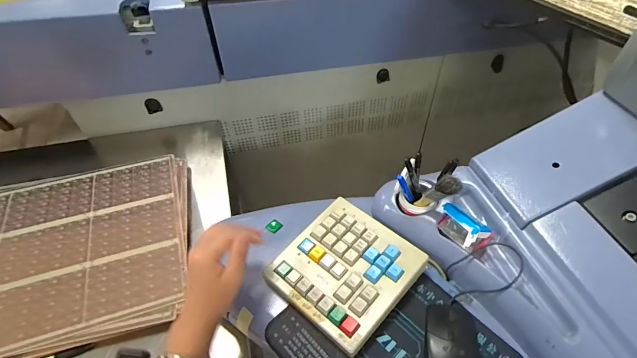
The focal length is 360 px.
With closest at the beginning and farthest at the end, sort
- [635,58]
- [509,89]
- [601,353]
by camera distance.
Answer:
[601,353]
[635,58]
[509,89]

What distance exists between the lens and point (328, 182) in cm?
114.1

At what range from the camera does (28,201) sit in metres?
0.712

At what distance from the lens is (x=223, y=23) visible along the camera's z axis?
682mm

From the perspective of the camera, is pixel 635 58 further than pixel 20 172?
No

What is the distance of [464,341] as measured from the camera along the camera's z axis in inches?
15.48

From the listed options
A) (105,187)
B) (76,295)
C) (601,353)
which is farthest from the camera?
(105,187)

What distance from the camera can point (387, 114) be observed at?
3.348ft

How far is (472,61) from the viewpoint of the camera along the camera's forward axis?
37.65 inches

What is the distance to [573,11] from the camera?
1.746 ft

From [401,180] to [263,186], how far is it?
65.6 cm

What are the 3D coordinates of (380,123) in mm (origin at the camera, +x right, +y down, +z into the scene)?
(180, -157, 1035)

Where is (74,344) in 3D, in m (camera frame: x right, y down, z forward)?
(-0.352, 0.241, 0.546)

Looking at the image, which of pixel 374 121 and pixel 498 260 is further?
pixel 374 121

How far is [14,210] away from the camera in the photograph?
2.288 feet

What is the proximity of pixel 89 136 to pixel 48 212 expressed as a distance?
0.889 feet

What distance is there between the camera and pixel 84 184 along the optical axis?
0.736m

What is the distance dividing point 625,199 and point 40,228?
903 millimetres

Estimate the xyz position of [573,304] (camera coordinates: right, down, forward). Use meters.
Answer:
(0.286, 0.141, 0.384)

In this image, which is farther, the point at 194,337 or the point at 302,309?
the point at 302,309

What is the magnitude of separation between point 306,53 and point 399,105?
35.3 cm

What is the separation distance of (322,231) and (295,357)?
16.2 cm

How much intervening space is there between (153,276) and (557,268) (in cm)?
58.5
